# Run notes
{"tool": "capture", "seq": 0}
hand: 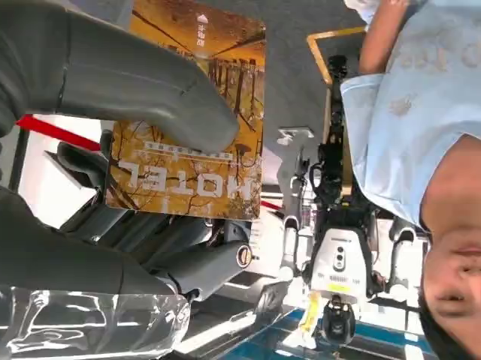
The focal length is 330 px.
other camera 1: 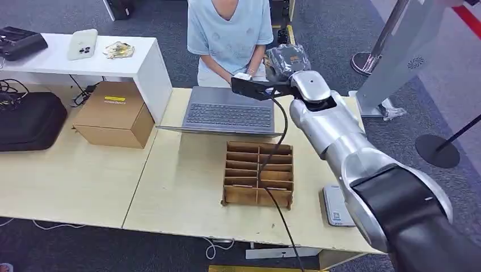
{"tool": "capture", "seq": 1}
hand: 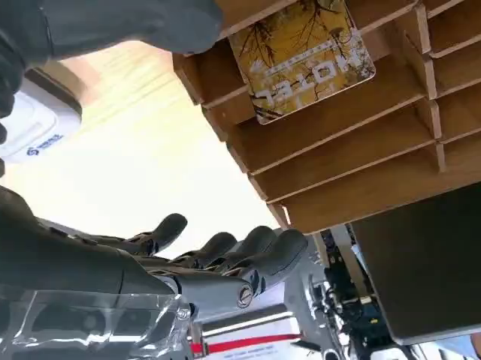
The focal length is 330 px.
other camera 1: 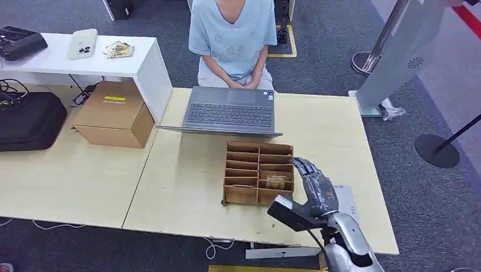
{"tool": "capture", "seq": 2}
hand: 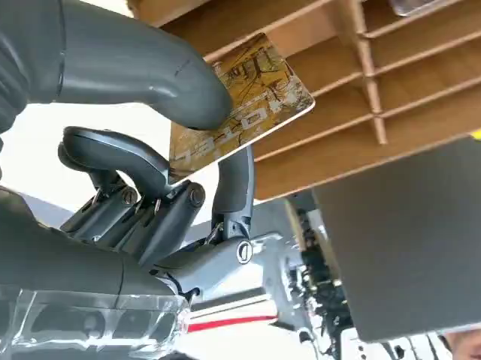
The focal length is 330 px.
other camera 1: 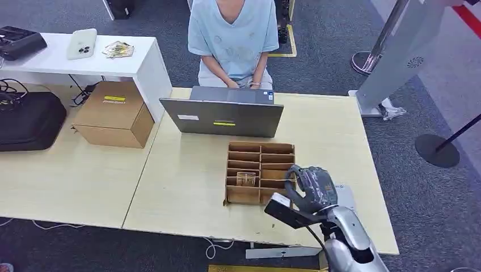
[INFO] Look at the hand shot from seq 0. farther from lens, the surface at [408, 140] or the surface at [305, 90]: The surface at [305, 90]
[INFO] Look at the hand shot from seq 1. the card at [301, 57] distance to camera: 16 centimetres
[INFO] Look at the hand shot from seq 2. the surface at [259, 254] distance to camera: 365 centimetres
